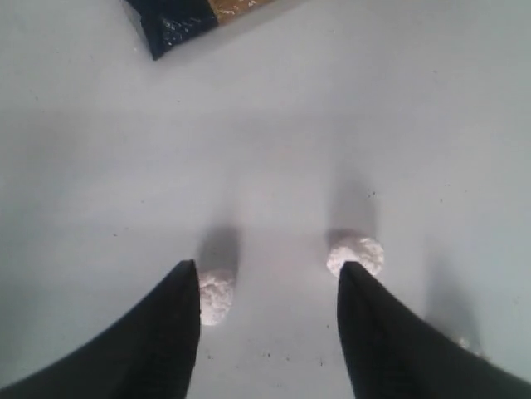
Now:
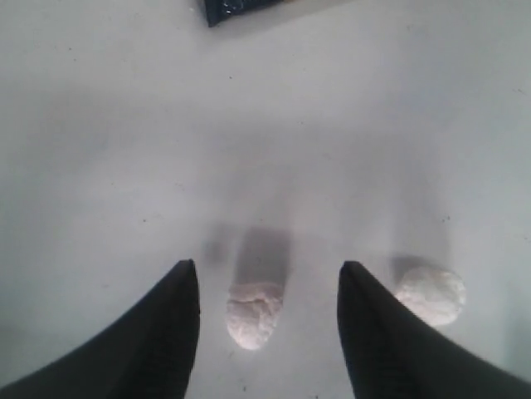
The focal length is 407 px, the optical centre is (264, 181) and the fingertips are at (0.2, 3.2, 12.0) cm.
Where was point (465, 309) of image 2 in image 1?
[384, 267]
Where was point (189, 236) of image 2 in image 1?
[155, 240]
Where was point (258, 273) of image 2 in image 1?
[213, 262]
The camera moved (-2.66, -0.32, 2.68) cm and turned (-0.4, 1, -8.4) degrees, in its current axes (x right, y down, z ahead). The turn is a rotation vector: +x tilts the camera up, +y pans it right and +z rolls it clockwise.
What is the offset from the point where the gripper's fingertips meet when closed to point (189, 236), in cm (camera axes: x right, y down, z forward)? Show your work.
Match in image 1: (155, 240)
Lens distortion: small
Corrected for the turn = (155, 240) rotated by (0.4, -1, 8.4) degrees = (140, 220)
Shift in x = 140 - 189 = -49 px
Pixels from centre = 140 - 264 = -124 px
Depth = (focal length × move right - pixels from centre × move ahead) / shift = (407 × (-2.66) - (-124) × 2.68) / (-49) = (-1082.62 - (-332.32)) / (-49) = -750.3 / (-49) = 15.3 cm
Right of the camera = (x - centre x) × depth / focal length = (189 - 264) × 15.3 / 407 = -2.8 cm
Down from the camera = (y - centre y) × depth / focal length = (236 - 181) × 15.3 / 407 = 2.1 cm
From the fingertips = (right, down, depth) - fingertips = (-2.8, 2.1, 15.3) - (0.2, 3.2, 12.0) = (-3.0, -1.1, 3.3) cm
Between the fingers? no
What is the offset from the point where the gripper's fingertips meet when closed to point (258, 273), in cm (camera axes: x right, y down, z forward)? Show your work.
Match in image 1: (213, 262)
Lens distortion: small
Corrected for the turn = (213, 262) rotated by (0.4, -1, 8.4) degrees = (195, 250)
Shift in x = 195 - 258 = -63 px
Pixels from centre = 195 - 264 = -69 px
Depth = (focal length × move right - pixels from centre × move ahead) / shift = (407 × (-2.66) - (-69) × 2.68) / (-63) = (-1082.62 - (-184.92)) / (-63) = -897.7 / (-63) = 14.2 cm
Right of the camera = (x - centre x) × depth / focal length = (258 - 264) × 14.2 / 407 = -0.2 cm
Down from the camera = (y - centre y) × depth / focal length = (273 - 181) × 14.2 / 407 = 3.2 cm
From the fingertips = (right, down, depth) - fingertips = (-0.2, 3.2, 14.2) - (0.2, 3.2, 12.0) = (-0.4, 0.0, 2.2) cm
Between the fingers? no
